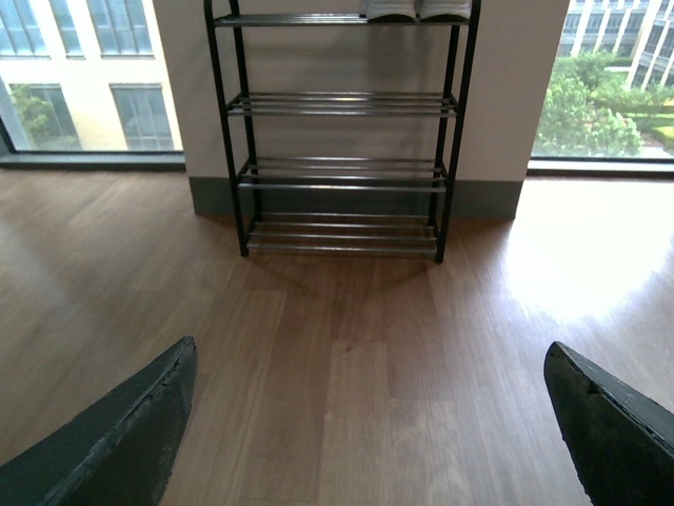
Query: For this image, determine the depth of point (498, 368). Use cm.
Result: Approximately 75.0 centimetres
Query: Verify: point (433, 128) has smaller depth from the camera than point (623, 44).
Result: Yes
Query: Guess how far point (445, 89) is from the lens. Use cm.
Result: Approximately 99.1 centimetres
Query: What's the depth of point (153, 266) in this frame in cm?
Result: Approximately 104.1 centimetres
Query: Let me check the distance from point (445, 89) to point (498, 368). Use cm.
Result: Approximately 64.7 centimetres
